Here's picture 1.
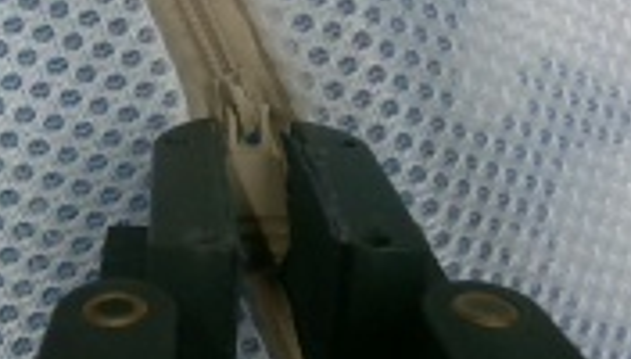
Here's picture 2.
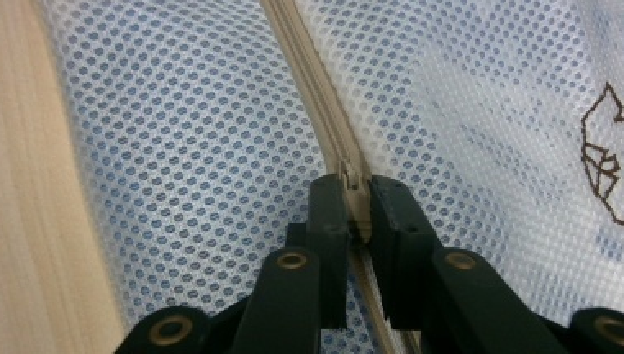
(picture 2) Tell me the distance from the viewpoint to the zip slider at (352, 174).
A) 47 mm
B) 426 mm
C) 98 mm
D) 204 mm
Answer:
C
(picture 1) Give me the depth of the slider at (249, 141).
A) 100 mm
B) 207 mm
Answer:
A
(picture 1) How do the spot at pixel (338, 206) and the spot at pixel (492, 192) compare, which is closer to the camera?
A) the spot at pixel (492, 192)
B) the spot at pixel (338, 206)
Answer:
B
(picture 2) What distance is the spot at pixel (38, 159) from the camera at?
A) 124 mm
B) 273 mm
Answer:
A
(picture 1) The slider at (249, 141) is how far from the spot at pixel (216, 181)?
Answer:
17 mm
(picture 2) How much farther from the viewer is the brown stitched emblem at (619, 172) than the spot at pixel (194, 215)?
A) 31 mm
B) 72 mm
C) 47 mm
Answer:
C
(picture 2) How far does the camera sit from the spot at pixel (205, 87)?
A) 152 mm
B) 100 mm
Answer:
B
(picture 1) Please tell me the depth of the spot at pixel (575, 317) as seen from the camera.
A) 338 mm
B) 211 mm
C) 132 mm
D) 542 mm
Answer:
C
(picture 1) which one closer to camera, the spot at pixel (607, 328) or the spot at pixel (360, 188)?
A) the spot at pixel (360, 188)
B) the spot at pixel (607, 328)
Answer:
A
